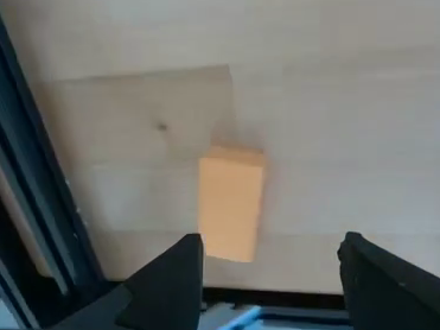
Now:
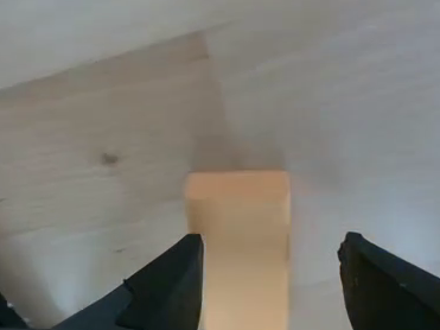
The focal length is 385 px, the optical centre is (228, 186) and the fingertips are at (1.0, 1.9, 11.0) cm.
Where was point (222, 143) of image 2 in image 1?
[231, 127]
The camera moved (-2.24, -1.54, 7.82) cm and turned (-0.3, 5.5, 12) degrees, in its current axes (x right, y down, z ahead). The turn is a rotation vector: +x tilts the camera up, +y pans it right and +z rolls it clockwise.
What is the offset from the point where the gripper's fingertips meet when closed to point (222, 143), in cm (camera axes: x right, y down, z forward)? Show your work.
Match in image 1: (231, 127)
Lens distortion: small
Corrected for the turn = (231, 127) rotated by (0.3, -5.5, -12) degrees = (182, 129)
Parallax in x = 182 - 222 = -40 px
Pixels from centre = 182 - 228 = -46 px
Depth = (focal length * move right - pixels from centre * move ahead) / parallax = (385 * (-2.24) - (-46) * 7.82) / (-40) = (-862.4 - (-359.72)) / (-40) = -502.68 / (-40) = 12.6 cm
Right of the camera = (x - centre x) * depth / focal length = (222 - 228) * 12.6 / 385 = -0.2 cm
Down from the camera = (y - centre y) * depth / focal length = (143 - 186) * 12.6 / 385 = -1.4 cm
Offset = (right, down, depth) - fingertips = (-0.2, -1.4, 12.6) - (1.0, 1.9, 11.0) = (-1.2, -3.3, 1.6) cm
Between the fingers? no
